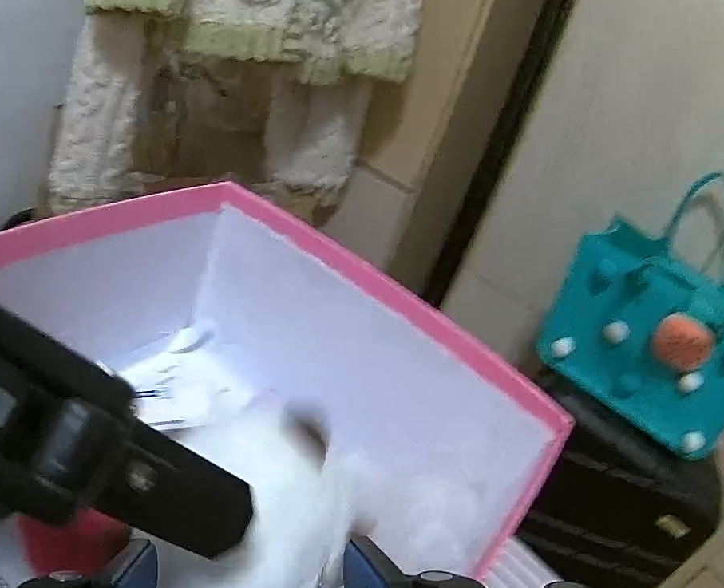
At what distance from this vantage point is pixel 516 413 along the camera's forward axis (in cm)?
24.3

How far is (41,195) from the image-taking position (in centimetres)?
125.8

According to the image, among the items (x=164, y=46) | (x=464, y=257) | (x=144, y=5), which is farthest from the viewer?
(x=464, y=257)

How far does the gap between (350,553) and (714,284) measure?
866 mm

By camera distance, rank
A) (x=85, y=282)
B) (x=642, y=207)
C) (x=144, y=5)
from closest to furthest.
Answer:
(x=85, y=282) → (x=144, y=5) → (x=642, y=207)

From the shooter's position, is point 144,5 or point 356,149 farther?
point 356,149

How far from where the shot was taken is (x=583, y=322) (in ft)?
2.495

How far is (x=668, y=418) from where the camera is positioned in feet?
2.383

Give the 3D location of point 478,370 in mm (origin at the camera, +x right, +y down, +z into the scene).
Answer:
(50, 31, 250)

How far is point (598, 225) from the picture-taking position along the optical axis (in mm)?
894

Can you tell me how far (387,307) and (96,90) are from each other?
0.686 m

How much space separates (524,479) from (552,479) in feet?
2.045

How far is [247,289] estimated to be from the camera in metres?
0.312

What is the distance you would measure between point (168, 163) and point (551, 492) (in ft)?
3.536

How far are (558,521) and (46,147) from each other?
1378 mm

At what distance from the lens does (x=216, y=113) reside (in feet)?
4.160

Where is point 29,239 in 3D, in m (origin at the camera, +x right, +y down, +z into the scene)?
(-0.128, -0.026, 0.209)

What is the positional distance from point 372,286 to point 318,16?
2.453ft

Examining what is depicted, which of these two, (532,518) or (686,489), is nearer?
(686,489)

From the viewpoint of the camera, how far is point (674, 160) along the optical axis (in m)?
0.806

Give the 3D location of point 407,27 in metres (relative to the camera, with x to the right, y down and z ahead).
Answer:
(0.093, -0.451, 0.935)

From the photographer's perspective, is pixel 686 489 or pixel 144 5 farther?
pixel 686 489

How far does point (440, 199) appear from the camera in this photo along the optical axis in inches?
47.89
